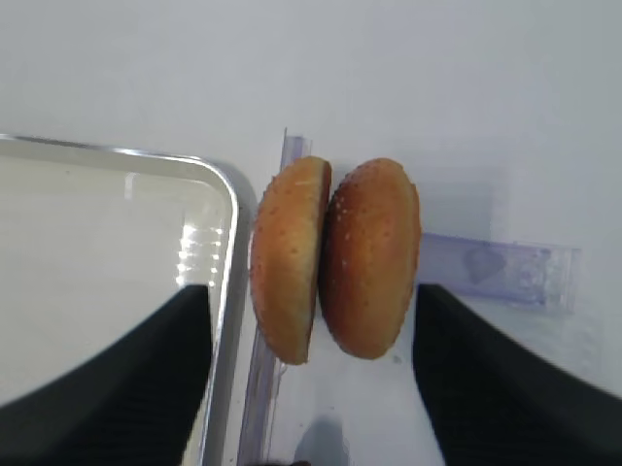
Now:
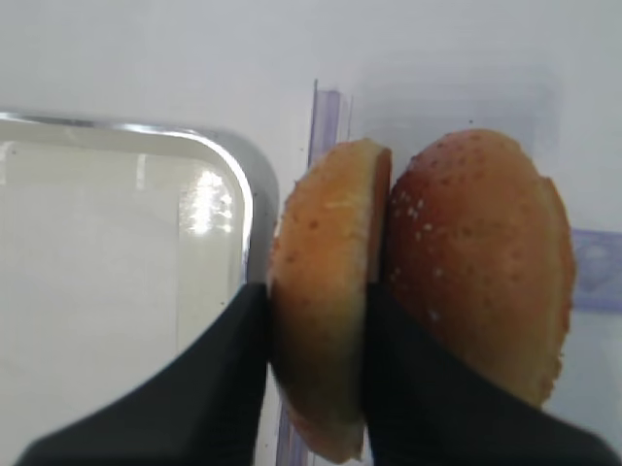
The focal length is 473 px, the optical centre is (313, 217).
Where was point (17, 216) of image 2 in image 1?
[64, 217]
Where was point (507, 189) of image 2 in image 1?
[387, 187]
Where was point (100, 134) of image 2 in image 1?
[134, 159]
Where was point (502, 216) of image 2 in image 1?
[382, 202]
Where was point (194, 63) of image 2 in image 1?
[203, 115]
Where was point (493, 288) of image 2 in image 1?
[374, 241]
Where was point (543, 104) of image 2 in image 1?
[441, 151]
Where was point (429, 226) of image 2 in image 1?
[345, 211]
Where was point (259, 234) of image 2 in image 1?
[241, 234]
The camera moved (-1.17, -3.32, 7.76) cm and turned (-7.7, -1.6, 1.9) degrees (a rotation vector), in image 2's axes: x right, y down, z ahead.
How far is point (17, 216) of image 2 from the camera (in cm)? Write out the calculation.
Same point in image 1: (64, 217)
Lens distortion: small
With the camera's turn undone = (64, 217) rotated by (7.7, 1.6, -1.9) degrees = (78, 162)
Shift in x = 78 − 17 = 61 px
Pixels from centre = 78 − 313 = -235 px
Depth = (focal length × move right − pixels from centre × move ahead) / shift = (473 × (-1.17) − (-235) × 7.76) / 61 = (-553.41 − (-1823.6)) / 61 = 1270.19 / 61 = 20.8 cm
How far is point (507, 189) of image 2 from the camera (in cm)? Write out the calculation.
Same point in image 1: (387, 187)
Lens distortion: small
With the camera's turn undone = (387, 187) rotated by (7.7, 1.6, -1.9) degrees = (400, 119)
Shift in x = 400 − 507 = -107 px
Pixels from centre = 400 − 313 = 87 px
Depth = (focal length × move right − pixels from centre × move ahead) / shift = (473 × (-1.17) − 87 × 7.76) / (-107) = (-553.41 − 675.12) / (-107) = -1228.53 / (-107) = 11.5 cm
